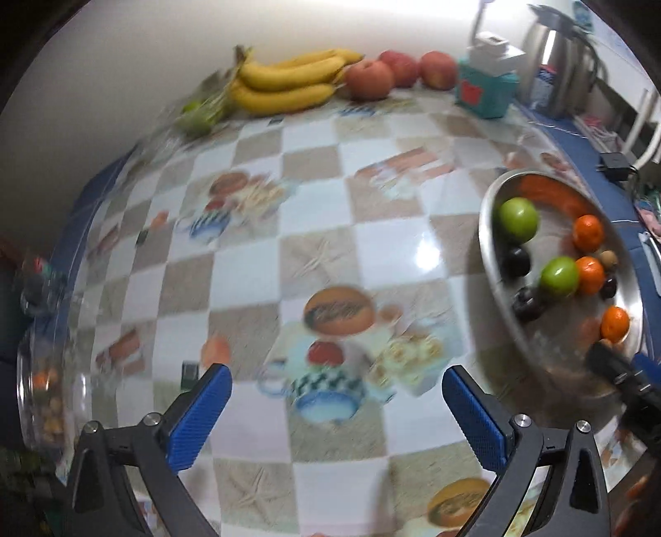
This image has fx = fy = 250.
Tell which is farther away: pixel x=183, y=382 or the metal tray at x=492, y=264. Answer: Pixel x=183, y=382
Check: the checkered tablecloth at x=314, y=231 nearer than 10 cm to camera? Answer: No
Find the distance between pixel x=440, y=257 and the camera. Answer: 19.4 cm
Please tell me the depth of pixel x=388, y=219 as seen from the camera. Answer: 21.3 cm
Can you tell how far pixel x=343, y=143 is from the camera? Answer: 25.9 cm
